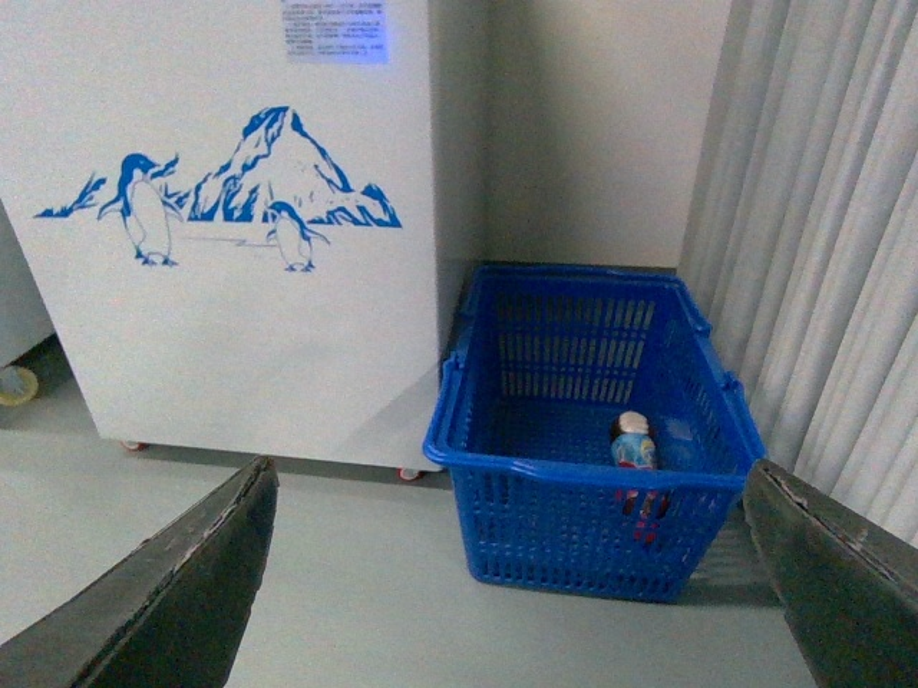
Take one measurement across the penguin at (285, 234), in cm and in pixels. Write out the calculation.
Actual size: about 6.4 cm
Edges: (268, 218), (312, 259)
Size in the image = sqrt((312 - 268)^2 + (259 - 218)^2) = 60 px
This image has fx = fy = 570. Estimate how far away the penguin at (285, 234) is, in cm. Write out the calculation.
Depth = focal length * actual size / size in the image = 570 * 6.4 / 60 = 60.8 cm
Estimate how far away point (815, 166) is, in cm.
61.3
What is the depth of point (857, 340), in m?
0.541
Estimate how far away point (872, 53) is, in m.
0.506
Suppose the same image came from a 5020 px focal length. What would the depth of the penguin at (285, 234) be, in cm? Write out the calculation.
Depth = focal length * actual size / size in the image = 5020 * 6.4 / 60 = 535.5 cm
